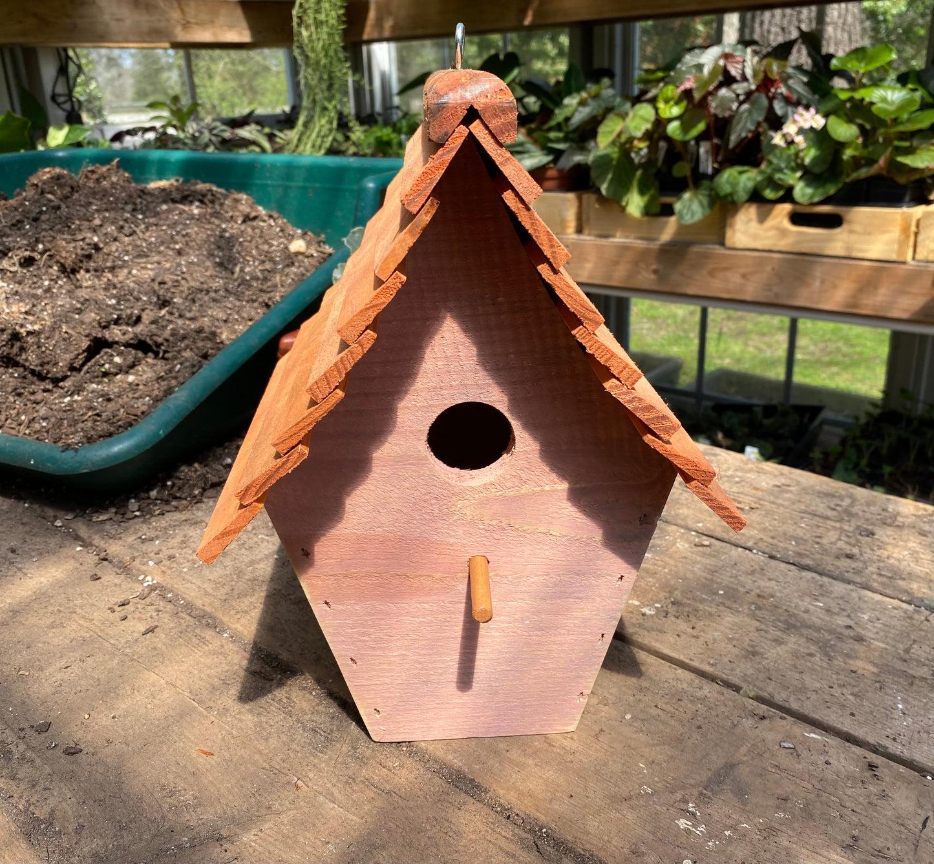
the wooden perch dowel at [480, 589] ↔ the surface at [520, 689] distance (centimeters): 5.8
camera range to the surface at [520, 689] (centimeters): 53.5
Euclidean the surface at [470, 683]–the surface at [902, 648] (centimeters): 19.9
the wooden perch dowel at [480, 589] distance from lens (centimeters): 50.5
